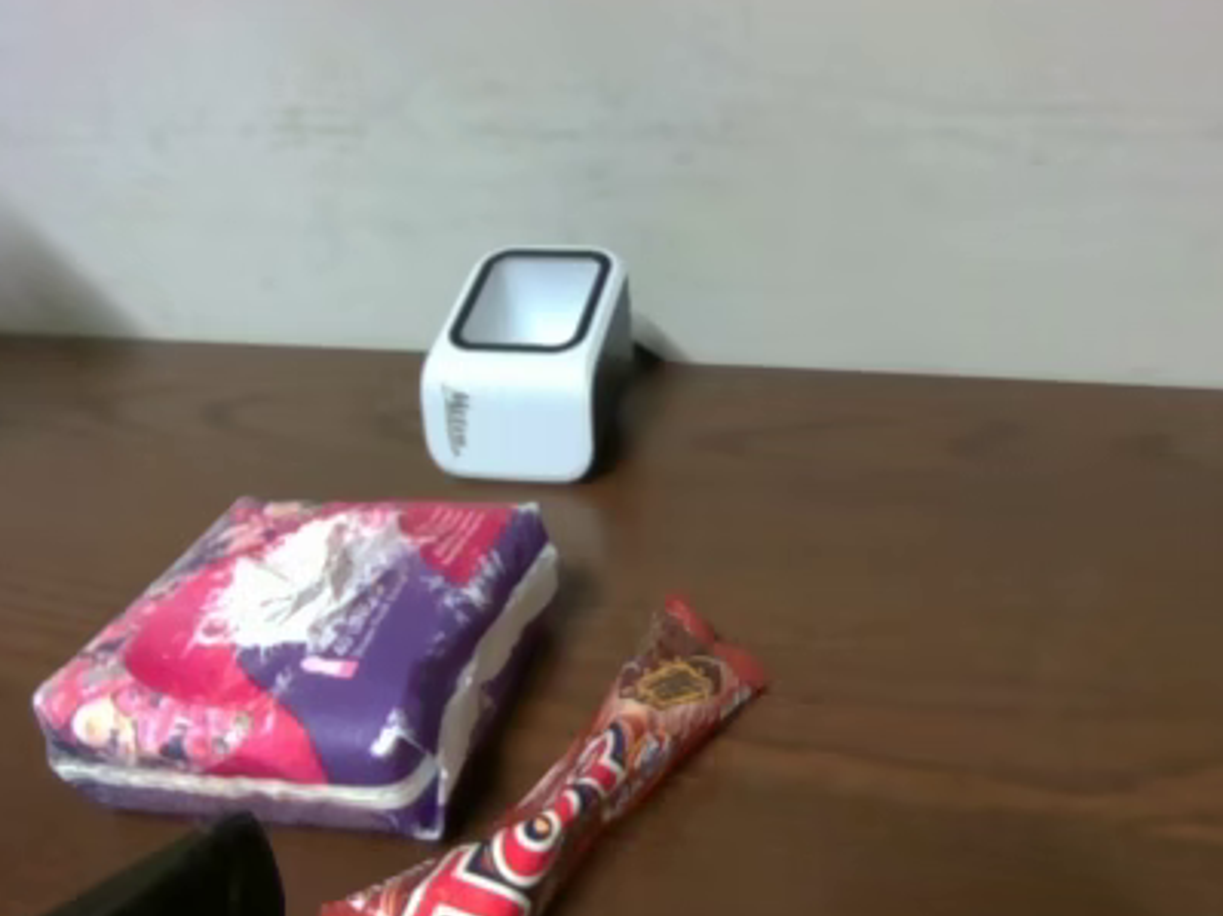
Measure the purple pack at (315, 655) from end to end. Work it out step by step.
Actual size ≈ 13.1 cm
Edge pixels: (99, 634), (514, 676)
Size in the image = √((514 - 99)² + (676 - 634)²) = 417 px
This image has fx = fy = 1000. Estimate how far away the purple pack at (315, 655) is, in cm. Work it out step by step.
Distance = focal length · actual size / size in the image = 1000 · 13.1 / 417 = 31.4 cm
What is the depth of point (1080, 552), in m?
0.431
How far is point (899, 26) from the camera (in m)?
0.502
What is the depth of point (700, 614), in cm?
40.0
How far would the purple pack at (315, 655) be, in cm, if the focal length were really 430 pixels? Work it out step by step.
Distance = focal length · actual size / size in the image = 430 · 13.1 / 417 = 13.5 cm
